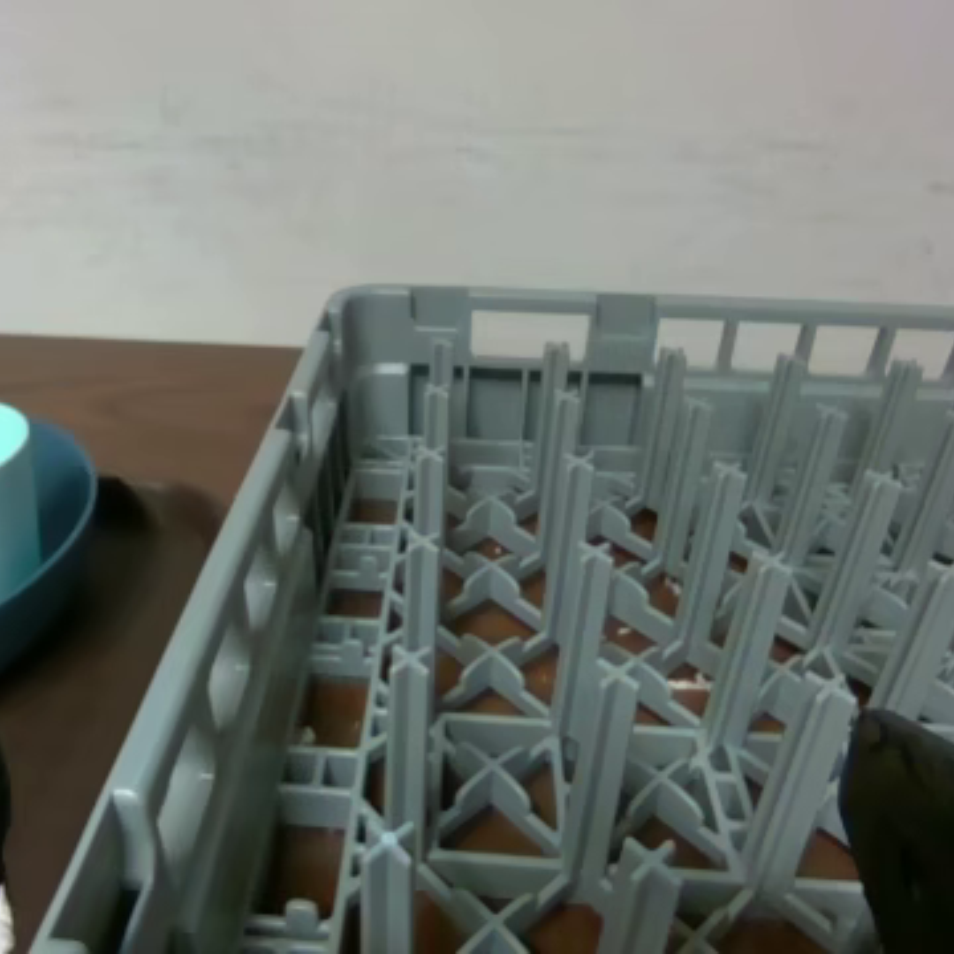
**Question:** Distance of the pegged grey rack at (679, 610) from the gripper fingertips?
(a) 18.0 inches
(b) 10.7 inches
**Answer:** b

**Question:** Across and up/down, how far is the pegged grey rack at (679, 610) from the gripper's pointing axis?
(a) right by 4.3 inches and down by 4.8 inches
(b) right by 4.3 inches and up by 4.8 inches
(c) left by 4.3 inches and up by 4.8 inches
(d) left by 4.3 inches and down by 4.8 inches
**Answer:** a

